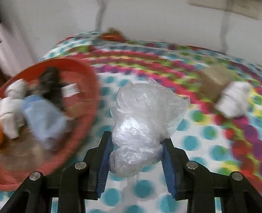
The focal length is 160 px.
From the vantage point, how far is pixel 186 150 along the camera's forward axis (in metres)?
0.198

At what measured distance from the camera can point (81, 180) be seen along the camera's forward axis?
0.071 metres

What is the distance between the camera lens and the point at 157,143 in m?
0.102

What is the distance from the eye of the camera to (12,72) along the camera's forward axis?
1.379 m

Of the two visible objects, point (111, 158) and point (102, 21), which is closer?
point (111, 158)

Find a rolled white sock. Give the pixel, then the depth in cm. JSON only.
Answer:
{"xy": [235, 99], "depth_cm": 19.8}

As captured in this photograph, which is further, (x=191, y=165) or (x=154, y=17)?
(x=154, y=17)

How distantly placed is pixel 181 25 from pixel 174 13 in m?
0.036

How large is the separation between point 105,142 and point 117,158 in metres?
0.014

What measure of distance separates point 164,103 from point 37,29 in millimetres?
822

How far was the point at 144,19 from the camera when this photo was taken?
377 millimetres

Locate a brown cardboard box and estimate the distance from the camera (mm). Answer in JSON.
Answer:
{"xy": [217, 79], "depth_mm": 218}

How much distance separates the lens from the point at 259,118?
0.201 m

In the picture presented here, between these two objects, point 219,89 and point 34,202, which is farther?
point 219,89

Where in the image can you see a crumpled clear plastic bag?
[146,124]

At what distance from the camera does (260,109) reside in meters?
0.211

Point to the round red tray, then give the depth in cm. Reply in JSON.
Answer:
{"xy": [86, 76], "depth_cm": 31.5}

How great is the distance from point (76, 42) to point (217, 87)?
411 mm

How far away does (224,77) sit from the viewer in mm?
218

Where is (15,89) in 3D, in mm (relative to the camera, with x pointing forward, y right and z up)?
(291, -273, 34)

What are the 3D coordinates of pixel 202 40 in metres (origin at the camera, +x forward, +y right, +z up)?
(0.342, 0.183, 0.168)

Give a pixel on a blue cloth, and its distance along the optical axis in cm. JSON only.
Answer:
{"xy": [45, 122], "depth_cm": 21.1}
